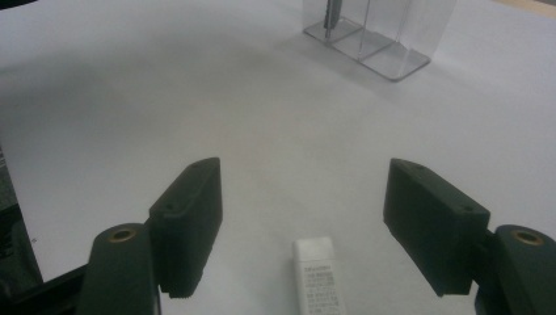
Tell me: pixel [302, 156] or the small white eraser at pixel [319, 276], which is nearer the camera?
the small white eraser at pixel [319, 276]
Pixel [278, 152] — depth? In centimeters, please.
20.4 centimeters
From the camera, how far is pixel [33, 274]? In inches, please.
6.2 inches
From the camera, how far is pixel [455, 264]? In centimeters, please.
6.9 centimeters
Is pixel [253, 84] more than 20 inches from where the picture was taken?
no
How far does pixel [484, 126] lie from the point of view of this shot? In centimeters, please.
21.3 centimeters
